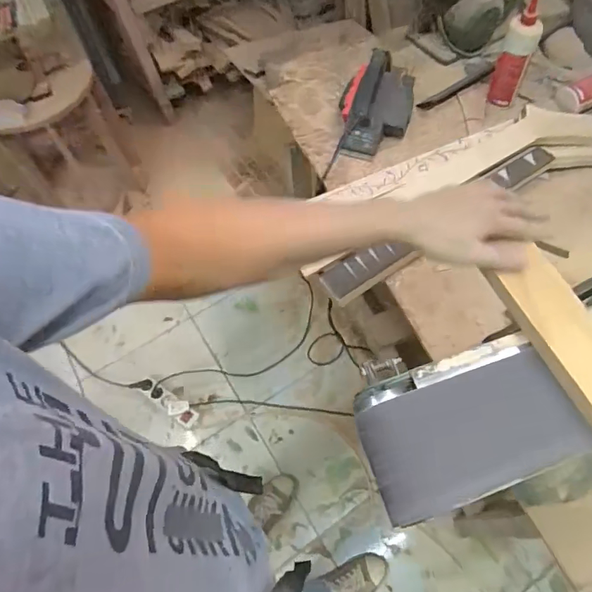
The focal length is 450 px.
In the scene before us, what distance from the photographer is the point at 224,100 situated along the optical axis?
204.3 cm

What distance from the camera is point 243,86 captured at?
2012 mm

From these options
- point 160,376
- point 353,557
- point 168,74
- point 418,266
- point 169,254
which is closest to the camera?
point 169,254

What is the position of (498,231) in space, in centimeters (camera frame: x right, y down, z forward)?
(21.1, -6.7, 44.4)

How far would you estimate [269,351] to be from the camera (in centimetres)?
150.0

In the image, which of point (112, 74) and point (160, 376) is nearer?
point (160, 376)

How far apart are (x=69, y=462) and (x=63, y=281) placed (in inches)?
4.13

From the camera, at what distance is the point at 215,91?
2030 mm

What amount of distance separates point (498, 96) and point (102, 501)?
105.8cm

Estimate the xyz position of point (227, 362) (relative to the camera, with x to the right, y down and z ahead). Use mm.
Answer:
(-220, 217, 1517)

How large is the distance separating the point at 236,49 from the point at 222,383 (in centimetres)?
123.7

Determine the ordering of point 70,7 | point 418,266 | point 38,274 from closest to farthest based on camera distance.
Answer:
1. point 38,274
2. point 418,266
3. point 70,7

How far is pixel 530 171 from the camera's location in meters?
0.84

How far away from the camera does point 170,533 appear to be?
34.8cm

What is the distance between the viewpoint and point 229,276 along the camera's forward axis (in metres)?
0.41

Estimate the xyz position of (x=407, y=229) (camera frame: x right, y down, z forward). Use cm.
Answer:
(10.8, -6.4, 41.8)

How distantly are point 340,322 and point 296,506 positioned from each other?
548 millimetres

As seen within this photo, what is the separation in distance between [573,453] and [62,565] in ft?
1.27

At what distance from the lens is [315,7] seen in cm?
199.5

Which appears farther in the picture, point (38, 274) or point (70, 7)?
point (70, 7)

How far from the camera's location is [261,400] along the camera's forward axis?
1.44 metres

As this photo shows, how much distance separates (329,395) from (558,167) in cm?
91.1

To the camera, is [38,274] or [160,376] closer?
[38,274]
